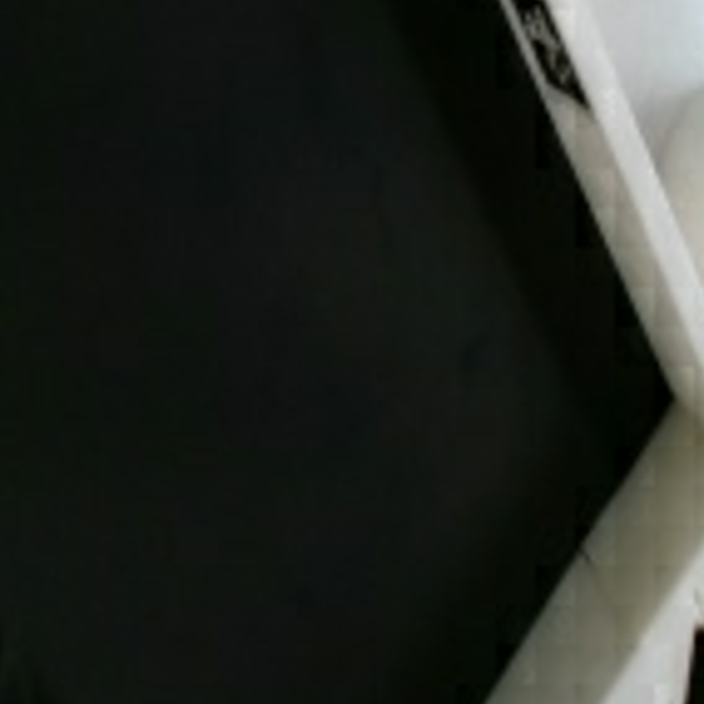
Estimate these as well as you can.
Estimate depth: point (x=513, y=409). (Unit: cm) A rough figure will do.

23cm

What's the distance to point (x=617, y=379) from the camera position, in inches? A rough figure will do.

9in

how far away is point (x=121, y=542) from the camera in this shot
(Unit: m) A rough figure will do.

0.20m

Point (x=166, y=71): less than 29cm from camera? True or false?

true

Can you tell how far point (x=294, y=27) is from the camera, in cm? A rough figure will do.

19cm

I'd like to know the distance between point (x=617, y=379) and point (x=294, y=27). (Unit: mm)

111mm

